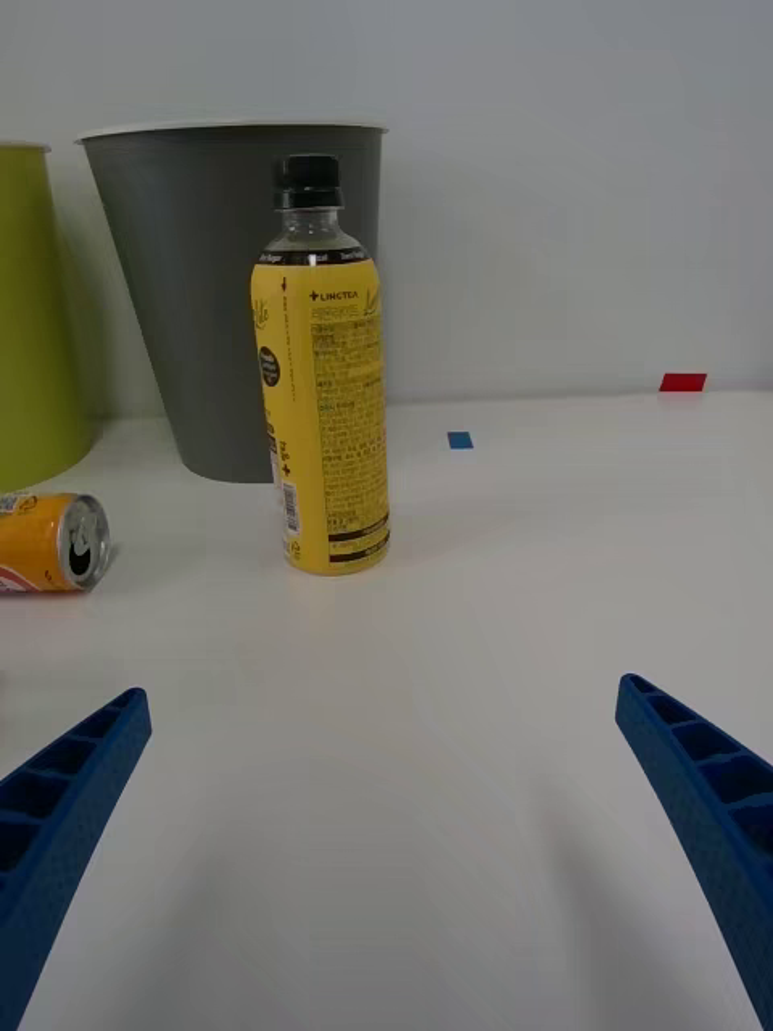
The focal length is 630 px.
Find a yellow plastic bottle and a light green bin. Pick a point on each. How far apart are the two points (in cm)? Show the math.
Yellow plastic bottle: pixel (322, 379), depth ≈ 30.1 cm
Light green bin: pixel (34, 316), depth ≈ 45.4 cm
Offset in the image plane ≈ 23.8 cm
Depth offset = 45.4 - 30.1 = 15.3 cm
Straight-line distance = √(offset in the image plane² + depth offset²) = √(23.8² + 15.3²) = 28.3 cm
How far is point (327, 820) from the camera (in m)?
0.220
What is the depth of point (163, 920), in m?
0.190
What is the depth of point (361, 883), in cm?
19.9
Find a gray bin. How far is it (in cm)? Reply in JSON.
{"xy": [210, 273], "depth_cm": 38.8}
